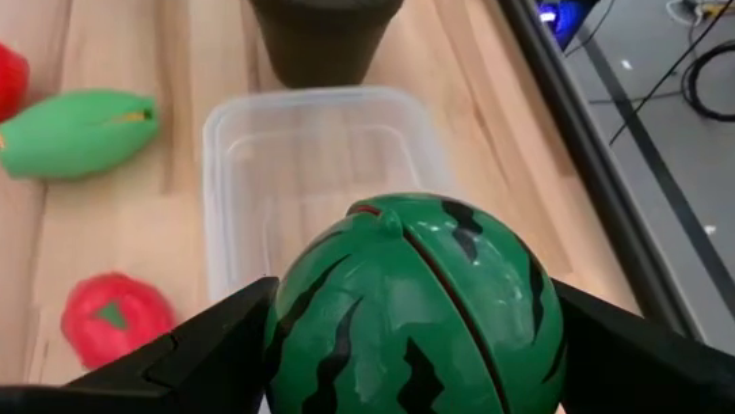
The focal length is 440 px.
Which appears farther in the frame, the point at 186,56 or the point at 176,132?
the point at 186,56

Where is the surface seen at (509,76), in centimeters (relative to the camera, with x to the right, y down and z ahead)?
(12.8, -11.7, 39.9)

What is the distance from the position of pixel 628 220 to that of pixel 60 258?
0.391m

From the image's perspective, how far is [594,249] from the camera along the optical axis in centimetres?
32.7

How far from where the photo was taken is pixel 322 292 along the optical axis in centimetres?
7.3

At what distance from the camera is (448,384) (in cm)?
6.4

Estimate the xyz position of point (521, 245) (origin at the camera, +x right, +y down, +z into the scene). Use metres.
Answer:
(0.029, 0.007, 0.082)

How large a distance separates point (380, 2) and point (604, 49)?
6.070 feet

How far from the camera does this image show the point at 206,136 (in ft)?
0.781

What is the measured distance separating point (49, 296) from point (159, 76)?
0.180 m

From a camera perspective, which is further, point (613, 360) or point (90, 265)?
point (90, 265)

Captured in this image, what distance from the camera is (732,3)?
2.018m

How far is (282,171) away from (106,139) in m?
0.113

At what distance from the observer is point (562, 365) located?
0.256 feet

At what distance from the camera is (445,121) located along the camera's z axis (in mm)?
364

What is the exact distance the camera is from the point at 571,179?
0.353 m

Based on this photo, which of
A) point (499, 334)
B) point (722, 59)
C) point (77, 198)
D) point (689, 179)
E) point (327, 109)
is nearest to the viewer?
point (499, 334)

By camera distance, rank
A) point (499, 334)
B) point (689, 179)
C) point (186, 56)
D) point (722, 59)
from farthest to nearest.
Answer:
point (722, 59) → point (689, 179) → point (186, 56) → point (499, 334)

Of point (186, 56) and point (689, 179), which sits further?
point (689, 179)

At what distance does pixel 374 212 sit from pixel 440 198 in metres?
0.013

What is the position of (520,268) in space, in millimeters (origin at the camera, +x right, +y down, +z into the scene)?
(27, 11, 77)

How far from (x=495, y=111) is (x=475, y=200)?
92 mm

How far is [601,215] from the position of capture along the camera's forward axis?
340 millimetres
